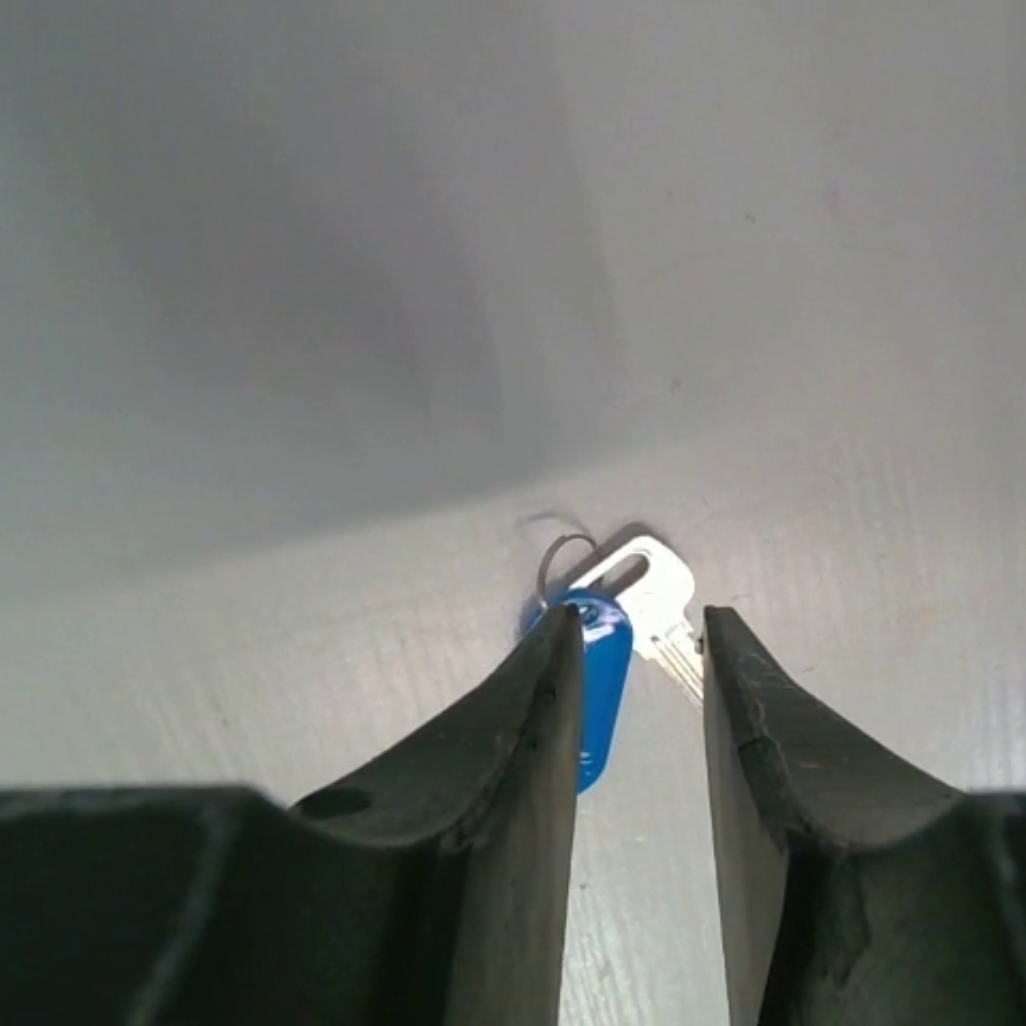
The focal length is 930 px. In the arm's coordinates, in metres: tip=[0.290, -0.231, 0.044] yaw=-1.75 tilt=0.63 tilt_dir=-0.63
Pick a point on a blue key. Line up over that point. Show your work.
Blue key: at (603, 618)
Where the gripper would land: (587, 554)
Error right in the image ≈ 0.002 m
Error up in the image ≈ -0.011 m
Image right, in the arm's axes = (cos(yaw), sin(yaw)) = (cos(-1.75), sin(-1.75)) = (-0.178, -0.984)
Image up, in the arm's axes = (-sin(yaw), cos(yaw)) = (0.984, -0.178)
Move = error right × image right + error up × image up = 0.002 × (-0.178, -0.984) + (-0.011) × (0.984, -0.178) = (-0.011, 0.000) m
Goal = tip + move = (0.290, -0.231) + (-0.011, 0.000) = (0.279, -0.231) m
Distance to move = √((-0.011)² + 0.000²) = 0.011 m
Lined up already (within 0.02 m)? 0.011 < 0.02, so yes
